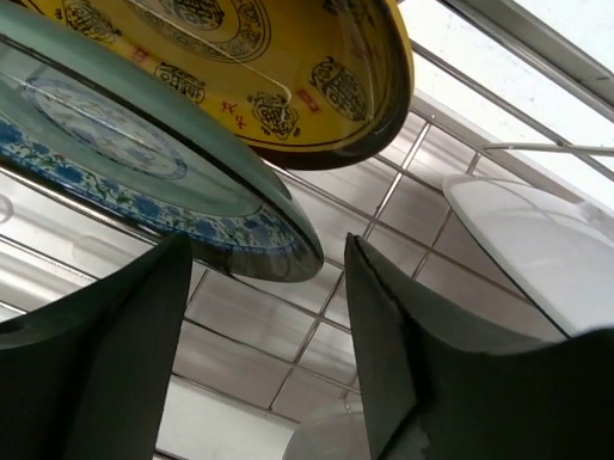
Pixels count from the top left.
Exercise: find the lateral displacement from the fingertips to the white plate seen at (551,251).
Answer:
Right: 7.7 cm.
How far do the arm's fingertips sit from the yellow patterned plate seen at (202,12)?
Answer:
7.5 cm.
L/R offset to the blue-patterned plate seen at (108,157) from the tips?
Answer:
Left: 5.8 cm.
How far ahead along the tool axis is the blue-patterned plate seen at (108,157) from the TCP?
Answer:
3.4 cm.
